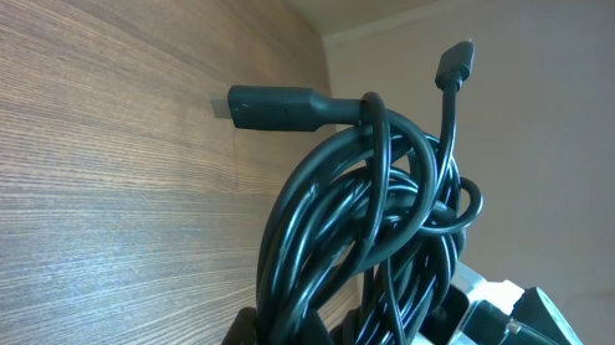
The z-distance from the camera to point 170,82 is 426 millimetres.
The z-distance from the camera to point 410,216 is 112 millimetres.
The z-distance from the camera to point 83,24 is 331 millimetres.
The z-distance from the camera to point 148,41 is 403 millimetres.
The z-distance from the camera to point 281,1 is 773 millimetres.
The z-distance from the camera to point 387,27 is 952 millimetres.
